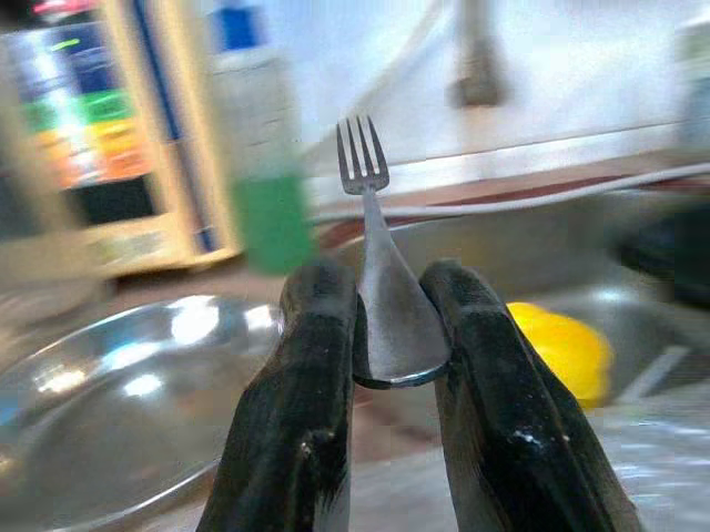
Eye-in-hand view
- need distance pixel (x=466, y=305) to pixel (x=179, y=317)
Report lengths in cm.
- 24.1 cm
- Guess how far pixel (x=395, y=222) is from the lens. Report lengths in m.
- 0.491 m
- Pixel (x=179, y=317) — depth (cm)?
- 28.1 cm
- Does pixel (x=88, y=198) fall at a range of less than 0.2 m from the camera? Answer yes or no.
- no
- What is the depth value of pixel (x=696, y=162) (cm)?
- 50.1 cm
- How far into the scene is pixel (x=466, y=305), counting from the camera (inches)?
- 3.2 in
